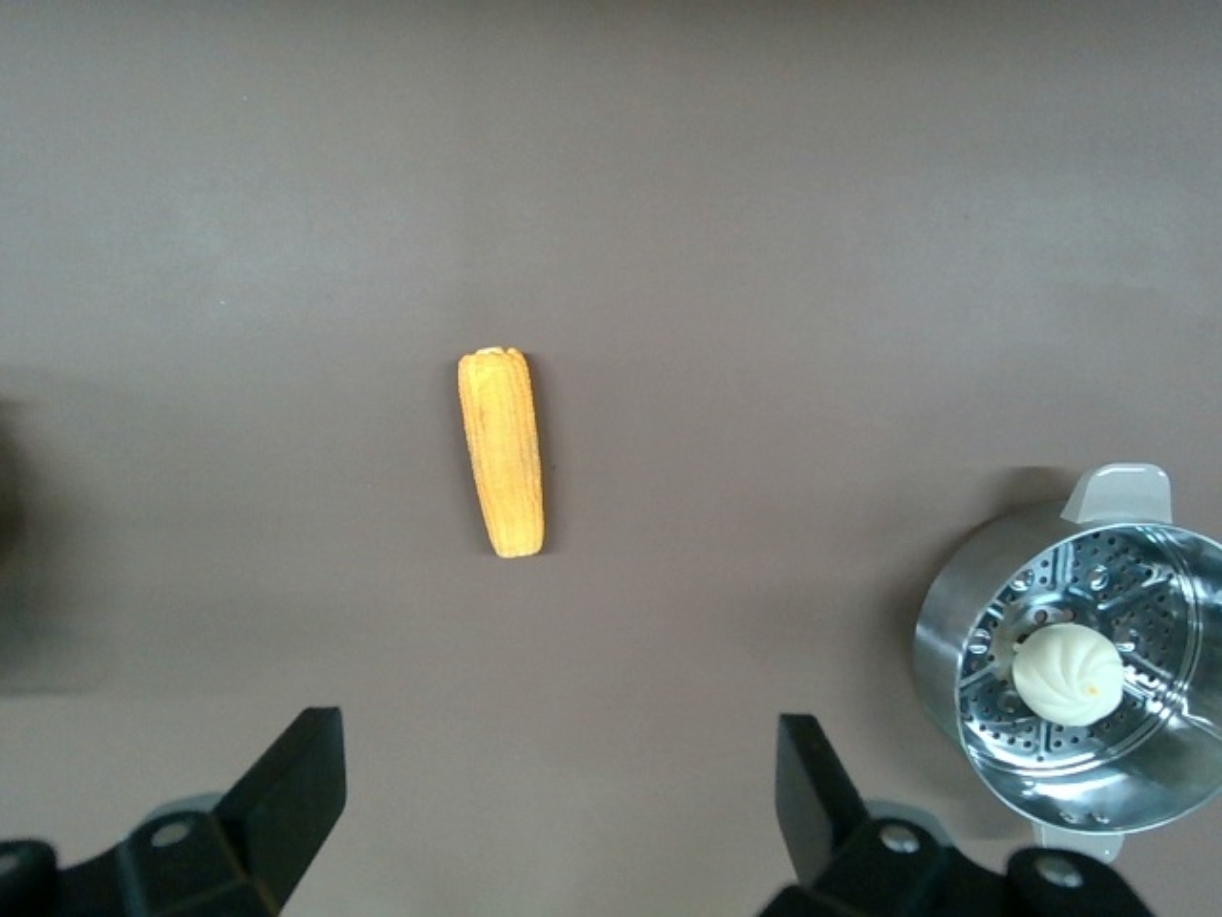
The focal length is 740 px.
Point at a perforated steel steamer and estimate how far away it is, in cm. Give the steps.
Position in the image: (1100, 562)
Opposite edges: (1008, 516), (1182, 813)
Size in the image = sqrt((1182 - 1008)^2 + (813 - 516)^2) = 344 px
True size ≈ 25.4 cm
Depth = focal length * true size / size in the image = 740 * 25.4 / 344 = 54.6 cm
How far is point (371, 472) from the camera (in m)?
0.574
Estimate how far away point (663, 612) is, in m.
0.595
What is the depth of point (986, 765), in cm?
58.9
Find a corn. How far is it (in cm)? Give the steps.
Position in the image: (493, 377)
Opposite edges: (489, 348), (518, 556)
Size in the image = sqrt((518 - 489)^2 + (556 - 348)^2) = 210 px
True size ≈ 15.4 cm
Depth = focal length * true size / size in the image = 740 * 15.4 / 210 = 54.3 cm
